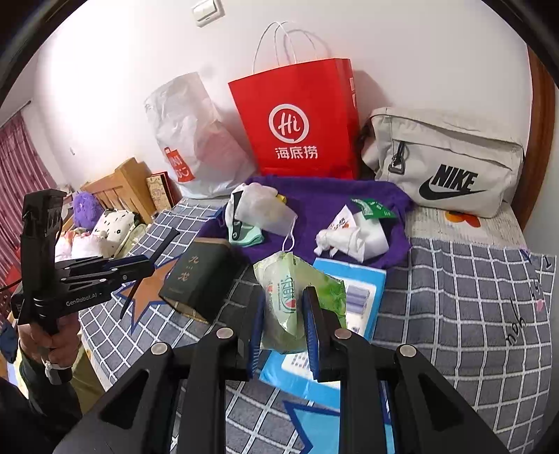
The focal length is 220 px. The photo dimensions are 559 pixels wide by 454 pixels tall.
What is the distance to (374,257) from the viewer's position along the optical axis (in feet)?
0.924

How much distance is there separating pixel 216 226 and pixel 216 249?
0.355 feet

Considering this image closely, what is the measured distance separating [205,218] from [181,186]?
15.3cm

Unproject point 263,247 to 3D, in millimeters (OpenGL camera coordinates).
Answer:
(-35, -17, -369)

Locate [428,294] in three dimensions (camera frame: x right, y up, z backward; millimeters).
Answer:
(188, -74, -227)

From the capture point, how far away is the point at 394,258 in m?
0.254

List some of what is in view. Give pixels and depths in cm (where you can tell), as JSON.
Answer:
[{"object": "green tissue pack", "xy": [297, 290], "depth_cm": 10.9}, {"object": "wooden headboard", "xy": [119, 185]}]

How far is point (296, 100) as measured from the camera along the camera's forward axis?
334 mm

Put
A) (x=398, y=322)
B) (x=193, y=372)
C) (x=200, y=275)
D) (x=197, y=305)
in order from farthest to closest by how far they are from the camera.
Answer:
(x=200, y=275) → (x=197, y=305) → (x=398, y=322) → (x=193, y=372)

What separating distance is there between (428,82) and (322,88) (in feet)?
0.803

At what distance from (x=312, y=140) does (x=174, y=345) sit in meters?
0.432

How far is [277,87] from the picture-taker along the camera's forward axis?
12.86 inches

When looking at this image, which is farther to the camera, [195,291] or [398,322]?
[195,291]

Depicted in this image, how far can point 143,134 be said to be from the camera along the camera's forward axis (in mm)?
696

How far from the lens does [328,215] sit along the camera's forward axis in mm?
390

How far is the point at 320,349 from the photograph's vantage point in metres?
0.070

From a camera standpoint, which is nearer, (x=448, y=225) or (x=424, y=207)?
(x=448, y=225)

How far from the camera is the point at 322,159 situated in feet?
1.327
